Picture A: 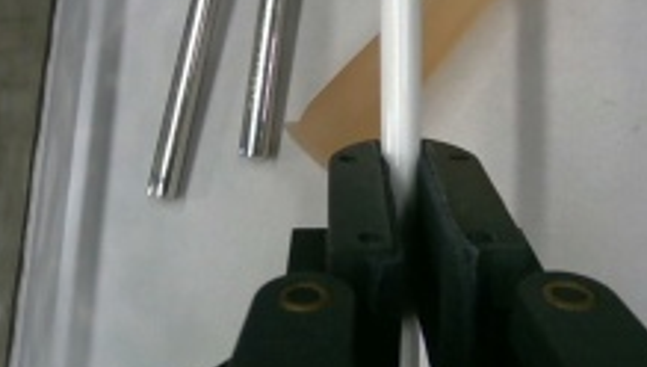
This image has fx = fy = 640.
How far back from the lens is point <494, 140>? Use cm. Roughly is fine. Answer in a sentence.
From the viewpoint of this photo, point <494, 140> is 15 centimetres away.
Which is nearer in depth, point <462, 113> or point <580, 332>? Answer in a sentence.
Between point <462, 113> and point <580, 332>, the one closer to the camera is point <580, 332>.
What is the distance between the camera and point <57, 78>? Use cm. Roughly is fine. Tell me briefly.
Looking through the camera, point <57, 78> is about 20 centimetres away.
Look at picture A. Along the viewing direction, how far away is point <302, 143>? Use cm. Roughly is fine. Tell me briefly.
The distance from the camera to point <302, 143> is 15 centimetres.
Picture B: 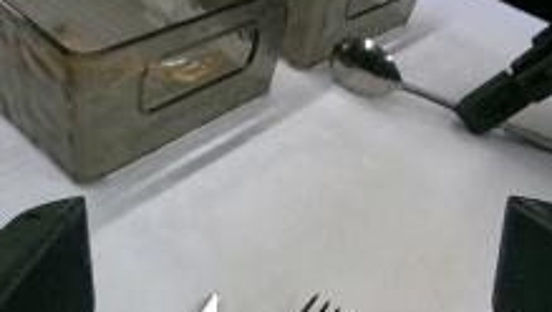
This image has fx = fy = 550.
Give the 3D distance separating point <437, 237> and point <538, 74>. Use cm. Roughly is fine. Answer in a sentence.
A string stretched from point <437, 237> to point <538, 74> would measure 12 centimetres.
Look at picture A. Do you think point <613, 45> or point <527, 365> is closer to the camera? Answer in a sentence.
Between point <613, 45> and point <527, 365>, the lens is nearest to point <527, 365>.
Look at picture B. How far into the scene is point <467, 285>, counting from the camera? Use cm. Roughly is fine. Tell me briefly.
The camera sees point <467, 285> at a depth of 27 centimetres.
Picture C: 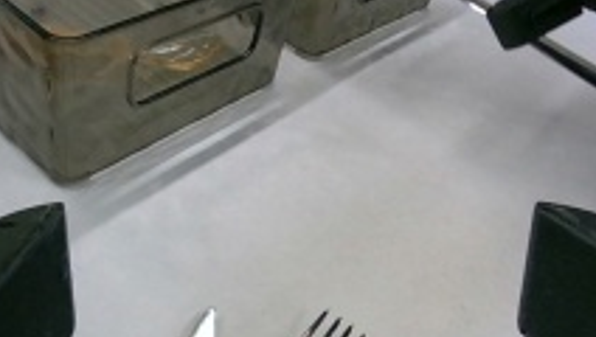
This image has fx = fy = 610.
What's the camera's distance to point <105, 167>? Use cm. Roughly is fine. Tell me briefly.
The z-distance from the camera to point <105, 167> is 28 centimetres.
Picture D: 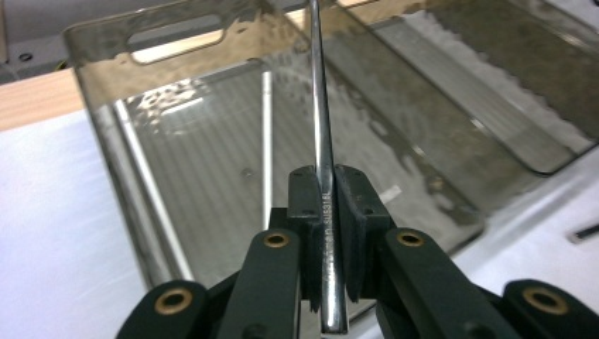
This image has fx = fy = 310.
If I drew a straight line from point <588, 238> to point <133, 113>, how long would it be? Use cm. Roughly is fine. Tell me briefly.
Straight-line distance, point <588, 238> to point <133, 113>: 39 centimetres.
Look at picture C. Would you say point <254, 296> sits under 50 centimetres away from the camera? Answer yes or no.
Yes.
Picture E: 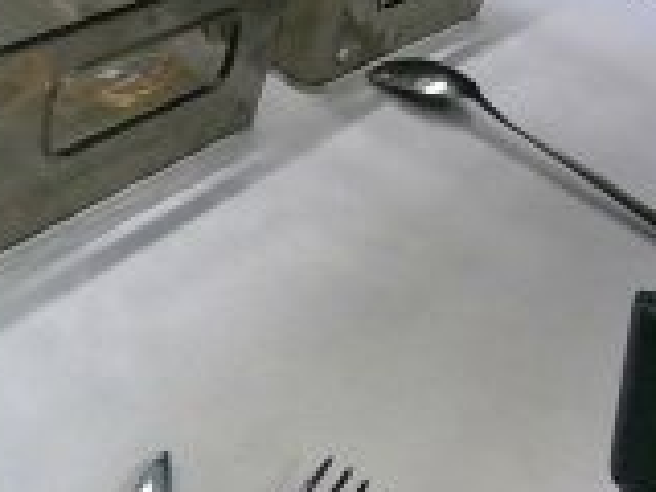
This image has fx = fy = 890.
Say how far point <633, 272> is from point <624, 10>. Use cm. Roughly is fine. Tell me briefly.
distance from point <633, 272> to point <624, 10> is roughly 25 centimetres
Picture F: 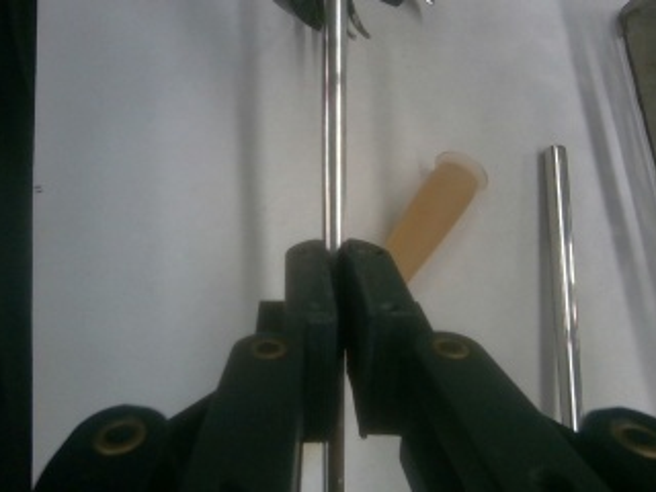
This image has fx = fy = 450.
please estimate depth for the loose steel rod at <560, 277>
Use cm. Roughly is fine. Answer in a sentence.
In this image, the depth of the loose steel rod at <560, 277> is roughly 18 centimetres.
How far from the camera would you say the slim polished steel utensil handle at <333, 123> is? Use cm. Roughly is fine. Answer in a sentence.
The distance between the camera and the slim polished steel utensil handle at <333, 123> comes out to 10 centimetres.
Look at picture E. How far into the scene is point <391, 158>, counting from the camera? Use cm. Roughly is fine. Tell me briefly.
Point <391, 158> is at a depth of 37 centimetres.
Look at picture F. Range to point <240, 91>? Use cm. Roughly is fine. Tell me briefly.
The photo places point <240, 91> at a depth of 17 centimetres.
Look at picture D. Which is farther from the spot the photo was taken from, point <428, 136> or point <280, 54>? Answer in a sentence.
Of point <428, 136> and point <280, 54>, the one sitting further away is point <280, 54>.
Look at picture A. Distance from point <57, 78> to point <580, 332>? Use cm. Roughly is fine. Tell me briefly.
The estimated distance from point <57, 78> to point <580, 332> is 18 centimetres.
